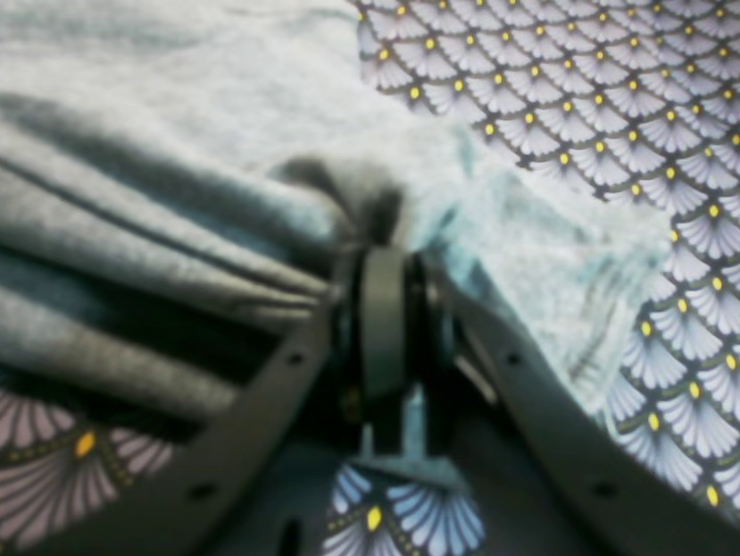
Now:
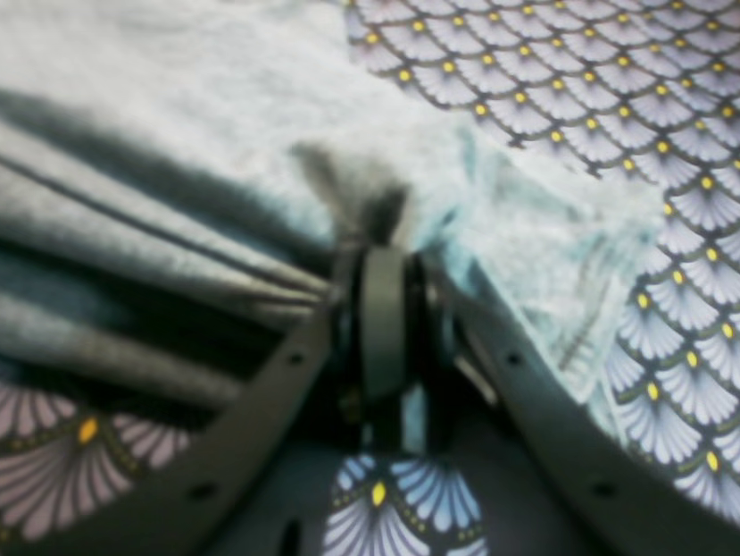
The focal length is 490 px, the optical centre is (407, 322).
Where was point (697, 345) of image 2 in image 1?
[700, 376]
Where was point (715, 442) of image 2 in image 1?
[716, 476]
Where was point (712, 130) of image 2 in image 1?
[721, 158]
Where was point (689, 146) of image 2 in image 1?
[697, 173]
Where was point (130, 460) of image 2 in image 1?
[126, 476]
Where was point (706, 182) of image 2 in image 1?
[713, 210]
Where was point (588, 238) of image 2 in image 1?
[595, 260]
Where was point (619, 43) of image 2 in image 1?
[629, 67]
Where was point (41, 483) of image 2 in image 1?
[37, 496]
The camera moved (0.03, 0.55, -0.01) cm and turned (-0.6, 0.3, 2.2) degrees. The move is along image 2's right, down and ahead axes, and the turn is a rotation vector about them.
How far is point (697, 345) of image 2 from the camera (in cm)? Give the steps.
In image 1: (700, 376)
Lens distortion: small
Without the rotation = (700, 376) rotated by (0.6, -0.3, -2.2) degrees = (698, 359)
Shift in y = 359 - 345 = 14 px
Pixels from centre = 359 - 322 = 37 px
Depth = (focal length * move down - pixels from centre * move ahead) / shift = (490 * 0.55 - 37 * (-0.01)) / 14 = (269.5 - (-0.37)) / 14 = 269.87 / 14 = 19.3 cm
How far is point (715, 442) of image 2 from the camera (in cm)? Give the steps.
In image 1: (716, 476)
Lens distortion: small
Without the rotation = (716, 476) rotated by (0.6, -0.3, -2.2) degrees = (717, 458)
Shift in y = 458 - 442 = 16 px
Pixels from centre = 458 - 322 = 136 px
Depth = (focal length * move down - pixels from centre * move ahead) / shift = (490 * 0.55 - 136 * (-0.01)) / 16 = (269.5 - (-1.36)) / 16 = 270.86 / 16 = 16.9 cm
